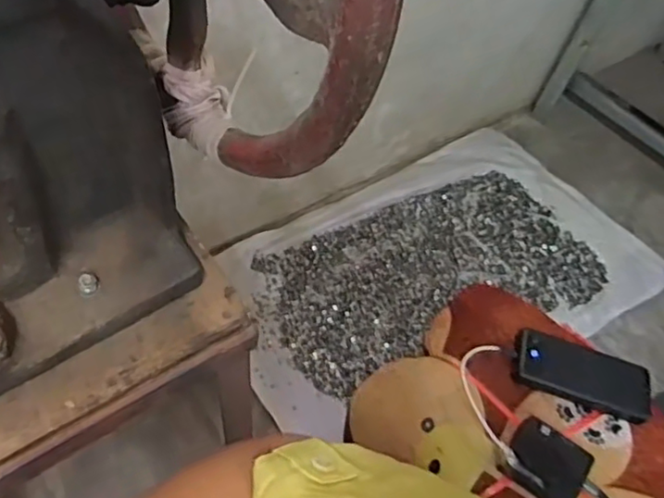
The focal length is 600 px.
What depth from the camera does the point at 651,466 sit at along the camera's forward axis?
797 millimetres

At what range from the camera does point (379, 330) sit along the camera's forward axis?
1336mm

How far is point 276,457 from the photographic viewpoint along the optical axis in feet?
1.018

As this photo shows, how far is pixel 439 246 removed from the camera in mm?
1496

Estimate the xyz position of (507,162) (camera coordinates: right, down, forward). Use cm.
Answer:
(43.0, -23.0, 168.2)

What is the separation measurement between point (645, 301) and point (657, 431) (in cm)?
71.3

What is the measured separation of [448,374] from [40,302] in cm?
54.4

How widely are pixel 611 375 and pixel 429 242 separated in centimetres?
68.3

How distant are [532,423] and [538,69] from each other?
112.2 centimetres

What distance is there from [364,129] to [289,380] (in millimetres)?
603

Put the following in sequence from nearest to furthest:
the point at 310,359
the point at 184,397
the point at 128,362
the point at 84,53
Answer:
1. the point at 84,53
2. the point at 128,362
3. the point at 184,397
4. the point at 310,359

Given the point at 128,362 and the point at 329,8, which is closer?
the point at 329,8

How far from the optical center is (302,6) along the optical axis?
32.4cm

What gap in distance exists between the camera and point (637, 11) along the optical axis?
5.408 ft

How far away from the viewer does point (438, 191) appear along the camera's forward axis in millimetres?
1571

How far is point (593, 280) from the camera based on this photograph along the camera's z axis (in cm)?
150.4

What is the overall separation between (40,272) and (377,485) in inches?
12.00

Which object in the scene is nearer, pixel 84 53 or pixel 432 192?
pixel 84 53

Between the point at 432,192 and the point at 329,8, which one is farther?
the point at 432,192

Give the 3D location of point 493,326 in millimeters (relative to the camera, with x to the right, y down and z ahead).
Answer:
(201, 101, 868)

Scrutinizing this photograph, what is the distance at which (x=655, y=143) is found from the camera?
5.431 feet

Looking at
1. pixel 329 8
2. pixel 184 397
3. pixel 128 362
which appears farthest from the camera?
pixel 184 397

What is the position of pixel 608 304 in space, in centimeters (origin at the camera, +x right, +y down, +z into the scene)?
(57.5, 11.5, 146.8)
